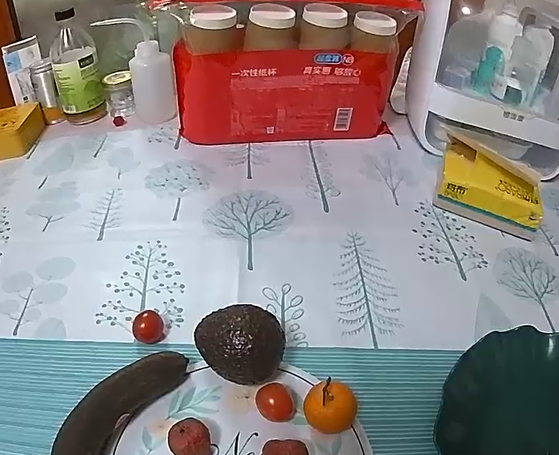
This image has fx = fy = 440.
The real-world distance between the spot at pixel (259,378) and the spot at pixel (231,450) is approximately 5.7 centimetres.
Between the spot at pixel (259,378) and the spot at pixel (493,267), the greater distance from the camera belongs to the spot at pixel (493,267).
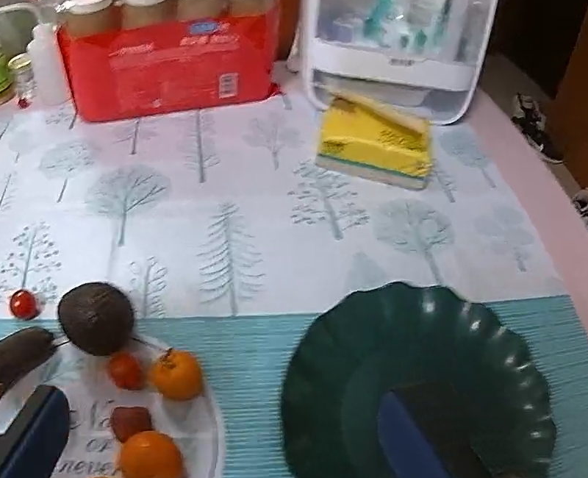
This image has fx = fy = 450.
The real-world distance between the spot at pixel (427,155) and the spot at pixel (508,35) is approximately 307.0 centimetres.
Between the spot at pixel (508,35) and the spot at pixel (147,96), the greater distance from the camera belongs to the spot at pixel (508,35).
